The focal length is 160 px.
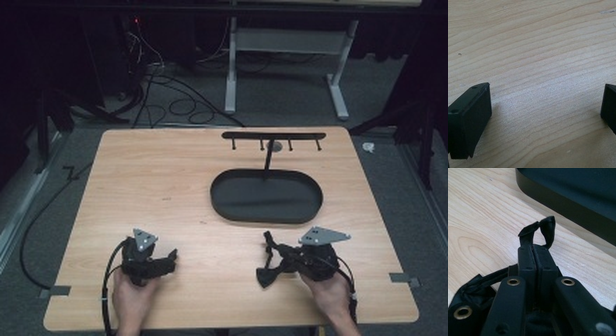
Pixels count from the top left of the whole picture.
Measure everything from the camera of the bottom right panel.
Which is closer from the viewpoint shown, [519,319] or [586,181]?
[519,319]

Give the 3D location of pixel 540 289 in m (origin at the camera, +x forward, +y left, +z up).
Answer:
(0.082, -0.005, -0.020)

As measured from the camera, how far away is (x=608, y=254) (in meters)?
0.166

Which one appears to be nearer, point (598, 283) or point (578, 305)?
point (578, 305)

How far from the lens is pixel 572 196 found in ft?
0.708

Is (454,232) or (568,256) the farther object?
(454,232)

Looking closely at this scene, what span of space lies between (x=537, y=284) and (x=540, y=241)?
98 mm

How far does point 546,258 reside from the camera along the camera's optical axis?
94 mm

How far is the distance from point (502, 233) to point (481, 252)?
35 millimetres

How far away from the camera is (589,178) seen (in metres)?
0.236

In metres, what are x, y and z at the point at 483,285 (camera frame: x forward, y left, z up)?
(0.122, 0.039, -0.027)

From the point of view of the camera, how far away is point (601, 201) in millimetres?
208

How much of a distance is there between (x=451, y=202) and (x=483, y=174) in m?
0.080

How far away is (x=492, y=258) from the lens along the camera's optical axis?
6.57 inches

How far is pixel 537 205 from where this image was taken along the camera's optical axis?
21.1 cm

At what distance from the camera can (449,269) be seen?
0.527 feet

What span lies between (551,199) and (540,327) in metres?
0.148
